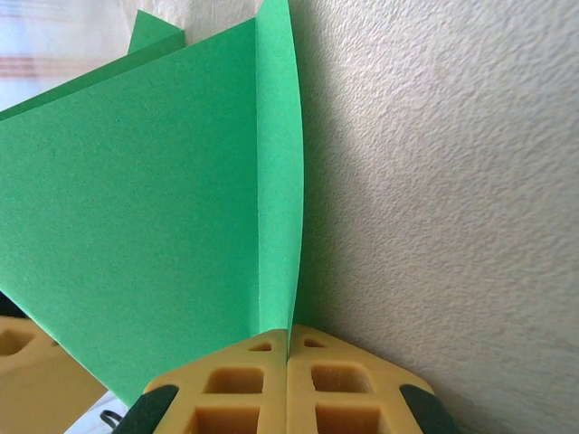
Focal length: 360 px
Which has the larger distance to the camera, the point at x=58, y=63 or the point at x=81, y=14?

the point at x=58, y=63

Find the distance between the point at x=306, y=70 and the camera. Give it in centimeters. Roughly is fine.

about 7 centimetres

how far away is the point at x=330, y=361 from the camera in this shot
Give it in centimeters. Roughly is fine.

about 7 centimetres

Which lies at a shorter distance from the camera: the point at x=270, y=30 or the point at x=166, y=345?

the point at x=270, y=30

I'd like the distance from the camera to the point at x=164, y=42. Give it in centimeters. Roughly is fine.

about 11 centimetres

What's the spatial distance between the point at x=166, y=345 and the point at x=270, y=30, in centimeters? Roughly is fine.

about 9 centimetres

